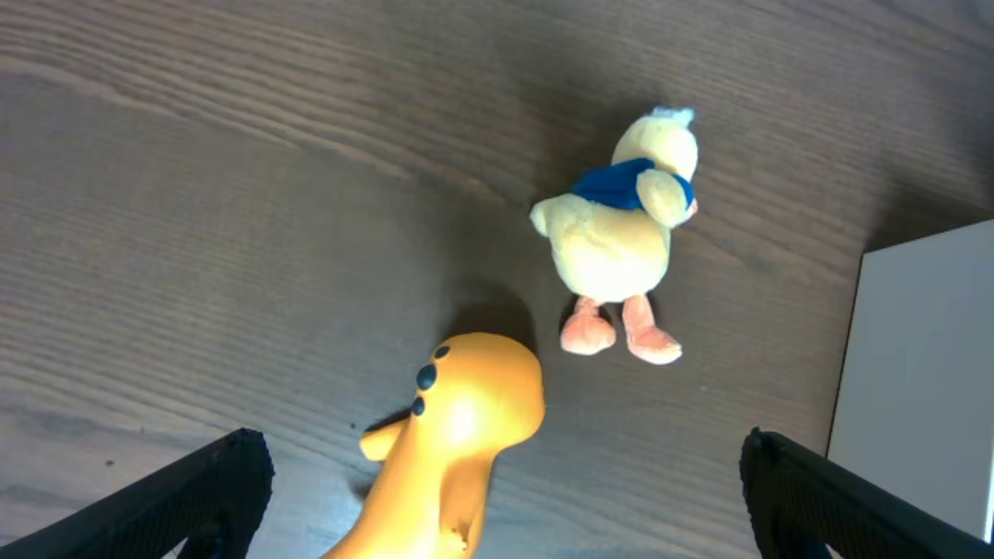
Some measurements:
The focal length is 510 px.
**Question:** Looking down from my wrist, is the orange toy off to my left? (yes/no)
**Answer:** Yes.

**Question:** The gripper must shift which way to line up with the fuzzy cloth duck at 609,222, left or right?
**Answer:** Right for the fuzzy cloth duck at 609,222.

**Question:** What is the depth gap between the gripper fingertips and the orange toy, along the approach direction only? [inches] No need to be exact.
**Answer:** 5 inches in the pointing direction.

**Question:** How far forward is the fuzzy cloth duck at 609,222, measured from the fingertips along where the gripper points? [inches] No need to be exact.
**Answer:** The fuzzy cloth duck at 609,222: 7 inches.

